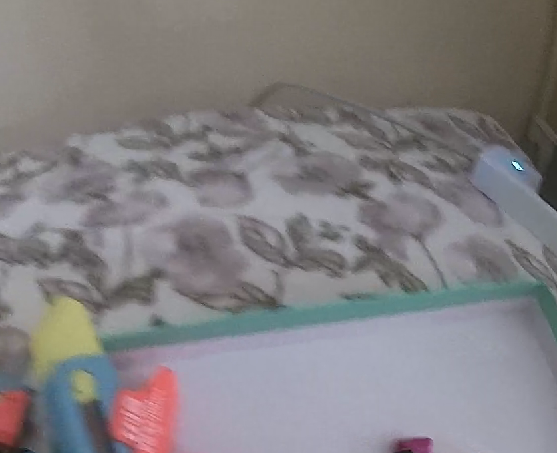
What's the camera depth reading for the point at [277, 287]?
[A] 25.7 cm [B] 43.1 cm [C] 15.4 cm [D] 72.0 cm

A

how far away is the point at [473, 312] from the camera in this shot
[A] 43.4 cm [B] 23.1 cm

B

Guess how far the point at [5, 317] is from the lens.
[A] 48.7 cm [B] 24.0 cm

B

the depth at the point at [441, 166]?
[A] 36.2 cm [B] 52.4 cm

A

Camera-to-point at [77, 172] range?
[A] 18.8 cm [B] 36.4 cm

B

